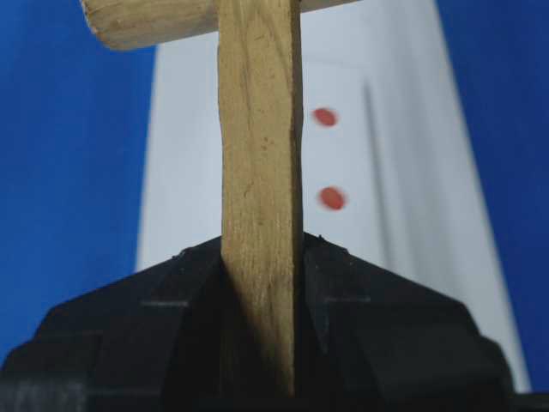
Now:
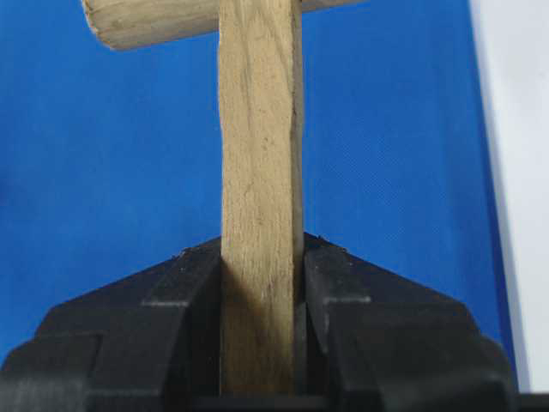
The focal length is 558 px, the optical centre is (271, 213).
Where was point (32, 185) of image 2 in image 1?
out of view
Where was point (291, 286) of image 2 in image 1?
moved
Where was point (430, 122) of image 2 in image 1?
[107, 145]
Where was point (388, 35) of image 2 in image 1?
[89, 70]
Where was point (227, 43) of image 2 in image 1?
moved
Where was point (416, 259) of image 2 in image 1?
[68, 256]
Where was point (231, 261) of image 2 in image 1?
moved
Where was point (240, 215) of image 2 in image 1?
moved
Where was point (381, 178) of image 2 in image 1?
[54, 187]
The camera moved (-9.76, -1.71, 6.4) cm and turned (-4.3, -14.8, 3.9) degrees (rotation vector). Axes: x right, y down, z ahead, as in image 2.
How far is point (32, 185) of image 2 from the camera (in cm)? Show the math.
Match in image 1: out of view, so can't triangulate
Depth: about 30.3 cm
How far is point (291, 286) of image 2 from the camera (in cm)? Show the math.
Match in image 1: it moved, so can't triangulate
Depth: about 12.1 cm
